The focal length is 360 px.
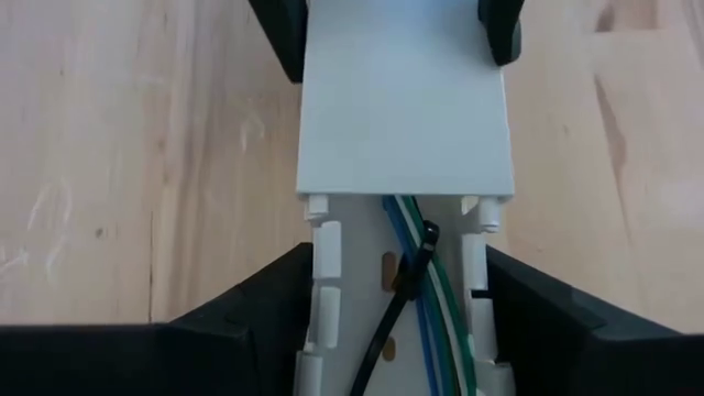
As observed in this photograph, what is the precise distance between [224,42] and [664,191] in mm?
189

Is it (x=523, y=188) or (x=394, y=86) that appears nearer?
(x=394, y=86)

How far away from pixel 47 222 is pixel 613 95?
9.16 inches

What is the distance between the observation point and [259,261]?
5.21 inches

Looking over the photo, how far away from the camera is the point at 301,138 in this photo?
0.09 metres

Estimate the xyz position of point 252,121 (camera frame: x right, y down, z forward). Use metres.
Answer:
(-0.042, -0.033, 0.146)

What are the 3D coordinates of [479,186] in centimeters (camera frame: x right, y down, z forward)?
(3.0, -0.3, 8.5)

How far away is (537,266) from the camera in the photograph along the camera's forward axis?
129mm

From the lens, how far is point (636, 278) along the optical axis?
12.7 cm

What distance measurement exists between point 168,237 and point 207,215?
0.65 inches

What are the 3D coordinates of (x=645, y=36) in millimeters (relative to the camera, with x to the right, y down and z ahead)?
(125, -71, 152)

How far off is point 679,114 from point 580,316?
5.24 inches

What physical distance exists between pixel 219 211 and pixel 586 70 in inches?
6.36

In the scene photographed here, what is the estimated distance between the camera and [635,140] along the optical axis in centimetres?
14.0

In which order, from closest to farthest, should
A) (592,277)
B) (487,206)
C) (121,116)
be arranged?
1. (487,206)
2. (592,277)
3. (121,116)

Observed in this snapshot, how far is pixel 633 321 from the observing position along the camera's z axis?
61 millimetres

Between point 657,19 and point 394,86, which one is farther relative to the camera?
point 657,19

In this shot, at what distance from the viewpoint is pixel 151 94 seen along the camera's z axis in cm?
15.1

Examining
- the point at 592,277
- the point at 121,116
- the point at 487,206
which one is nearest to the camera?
the point at 487,206

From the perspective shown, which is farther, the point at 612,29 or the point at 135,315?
the point at 612,29

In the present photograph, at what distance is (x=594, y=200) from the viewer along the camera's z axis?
135 mm

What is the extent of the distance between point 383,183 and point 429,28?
47 millimetres

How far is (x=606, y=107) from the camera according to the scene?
14.4 centimetres
